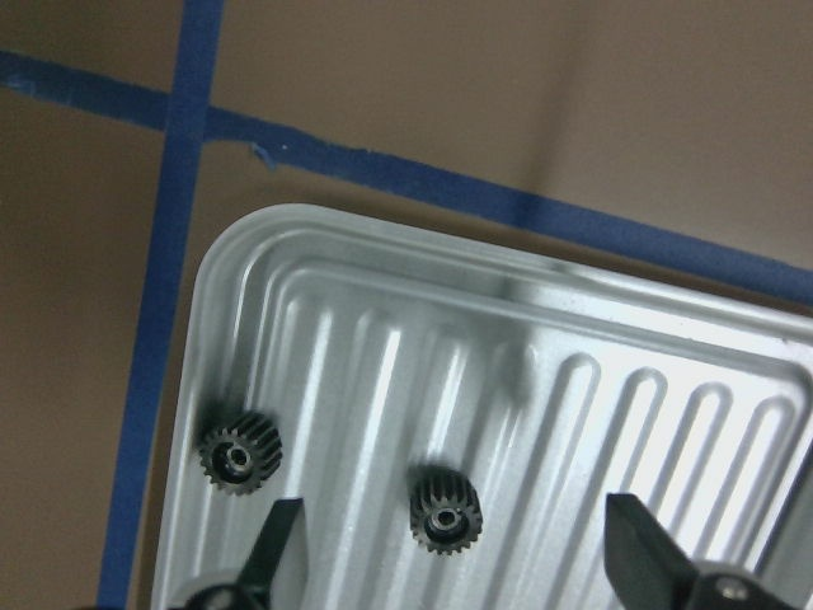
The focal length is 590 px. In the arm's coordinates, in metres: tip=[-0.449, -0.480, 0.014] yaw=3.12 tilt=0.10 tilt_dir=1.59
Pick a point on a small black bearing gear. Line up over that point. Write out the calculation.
Small black bearing gear: at (241, 451)
Where the gripper would land: (449, 494)
Error right in the image ≈ -0.060 m
Error up in the image ≈ 0.014 m
Image right, in the arm's axes = (cos(yaw), sin(yaw)) = (cos(3.12), sin(3.12)) = (-1.000, 0.022)
Image up, in the arm's axes = (-sin(yaw), cos(yaw)) = (-0.022, -1.000)
Move = error right × image right + error up × image up = -0.060 × (-1.000, 0.022) + 0.014 × (-0.022, -1.000) = (0.060, -0.015) m
New position = tip + move = (-0.449, -0.480) + (0.060, -0.015) = (-0.389, -0.495) m
Distance to move = √(0.060² + (-0.015)²) = 0.062 m
Lined up before moving (within 0.02 m)? 0.062 ≥ 0.02, so no
